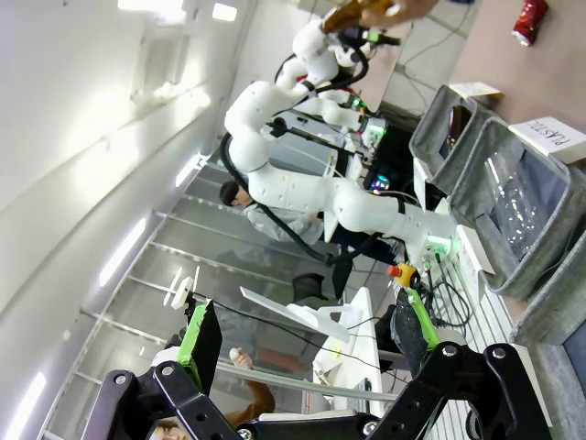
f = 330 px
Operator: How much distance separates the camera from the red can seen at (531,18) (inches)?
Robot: 19.4 in
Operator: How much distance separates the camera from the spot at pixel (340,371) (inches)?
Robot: 47.6 in
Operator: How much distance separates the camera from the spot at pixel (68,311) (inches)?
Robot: 90.4 in
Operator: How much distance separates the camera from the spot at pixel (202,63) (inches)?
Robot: 152.9 in
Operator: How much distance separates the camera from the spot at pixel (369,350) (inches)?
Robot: 41.0 in
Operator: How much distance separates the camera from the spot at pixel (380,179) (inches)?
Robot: 80.5 in
